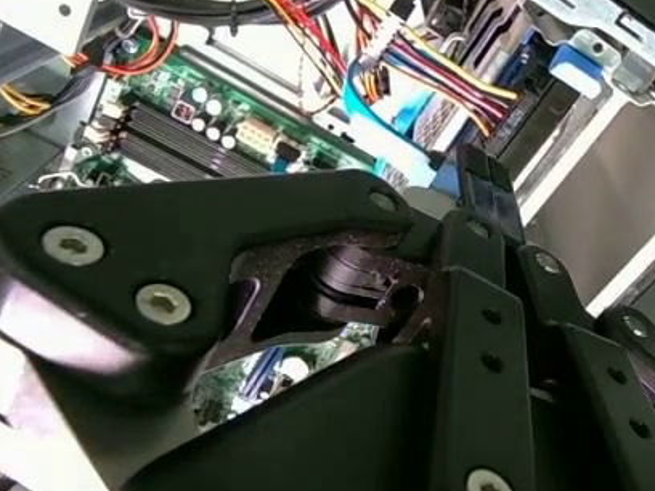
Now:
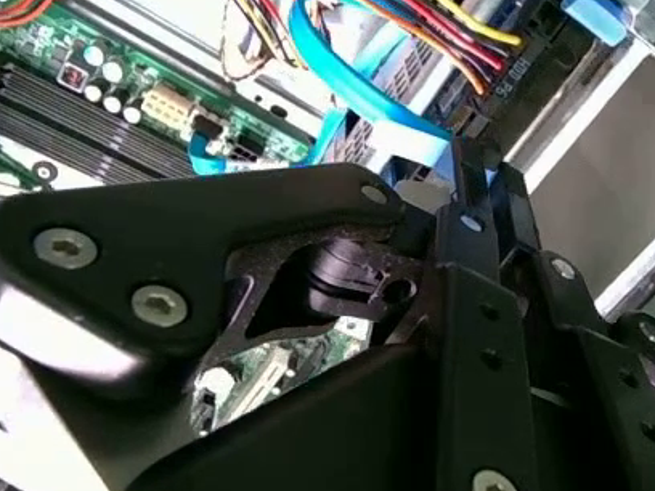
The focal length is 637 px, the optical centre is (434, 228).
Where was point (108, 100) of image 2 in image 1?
[210, 130]
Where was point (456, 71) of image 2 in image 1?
[469, 120]
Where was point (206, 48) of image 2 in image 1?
[289, 86]
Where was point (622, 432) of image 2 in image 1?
on the gripper
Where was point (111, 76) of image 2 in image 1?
[212, 110]
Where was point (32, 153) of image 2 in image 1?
[150, 172]
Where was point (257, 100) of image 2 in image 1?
[330, 128]
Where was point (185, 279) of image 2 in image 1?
on the gripper
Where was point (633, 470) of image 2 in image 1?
on the gripper
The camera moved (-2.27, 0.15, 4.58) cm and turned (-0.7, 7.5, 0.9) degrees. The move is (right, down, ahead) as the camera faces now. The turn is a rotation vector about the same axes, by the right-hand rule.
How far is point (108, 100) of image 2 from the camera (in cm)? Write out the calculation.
In image 1: (210, 130)
Lens distortion: small
Corrected for the turn = (210, 130) rotated by (0.7, -7.5, -0.9) degrees = (109, 121)
Shift in y = 121 - 100 = 21 px
Pixels from centre = 121 - 228 = -107 px
Depth = (focal length · move down - pixels from centre · move ahead) / shift = (637 · 0.15 - (-107) · 4.58) / 21 = (95.55 - (-490.06)) / 21 = 585.61 / 21 = 27.9 cm
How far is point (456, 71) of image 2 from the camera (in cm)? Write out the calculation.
In image 1: (469, 120)
Lens distortion: small
Corrected for the turn = (469, 120) rotated by (0.7, -7.5, -0.9) degrees = (384, 112)
Shift in x = 384 - 456 = -72 px
Pixels from centre = 384 - 434 = -50 px
Depth = (focal length · move right - pixels from centre · move ahead) / shift = (637 · (-2.27) - (-50) · 4.58) / (-72) = (-1445.99 - (-229)) / (-72) = -1216.99 / (-72) = 16.9 cm
